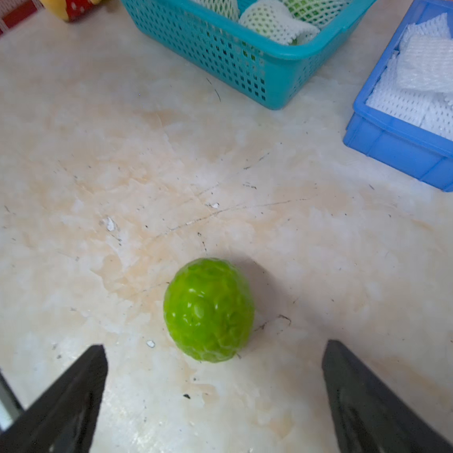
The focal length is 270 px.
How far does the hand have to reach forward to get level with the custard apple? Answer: The custard apple: 3.3 inches.
